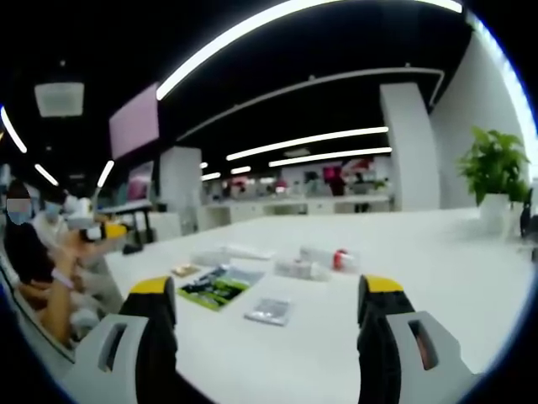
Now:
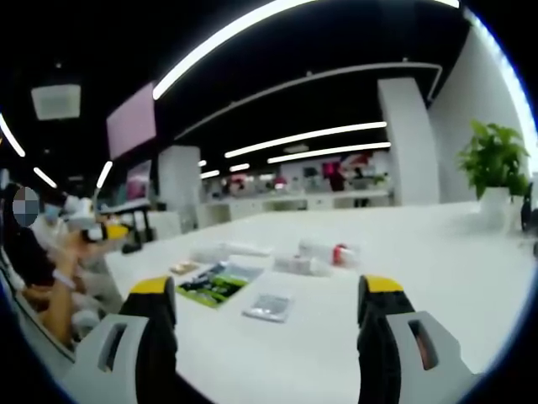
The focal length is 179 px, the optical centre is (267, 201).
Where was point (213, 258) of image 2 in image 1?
[215, 261]
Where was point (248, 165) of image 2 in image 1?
[249, 168]
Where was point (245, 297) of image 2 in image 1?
[246, 300]
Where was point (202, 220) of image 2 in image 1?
[202, 223]
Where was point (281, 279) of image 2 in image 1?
[281, 282]
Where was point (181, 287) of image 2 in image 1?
[182, 289]
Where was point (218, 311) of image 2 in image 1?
[220, 314]
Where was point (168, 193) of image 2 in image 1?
[169, 194]
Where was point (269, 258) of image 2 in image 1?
[270, 262]
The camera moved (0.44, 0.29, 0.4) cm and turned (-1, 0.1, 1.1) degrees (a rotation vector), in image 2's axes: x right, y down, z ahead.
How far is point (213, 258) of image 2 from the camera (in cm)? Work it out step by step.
In image 1: (215, 261)
Lens distortion: small
Without the rotation = (215, 261) rotated by (1, -0.1, -1.1) degrees = (216, 259)
Disparity in x = 216 - 213 = 3 px, too small to triangulate
Depth by eye ≈ 43.8 cm
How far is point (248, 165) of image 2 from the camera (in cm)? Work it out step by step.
In image 1: (249, 168)
Lens distortion: small
Without the rotation = (249, 168) rotated by (1, -0.1, -1.1) degrees = (248, 165)
Disparity in x = 248 - 248 = 0 px, too small to triangulate
Depth by eye ≈ 529.7 cm
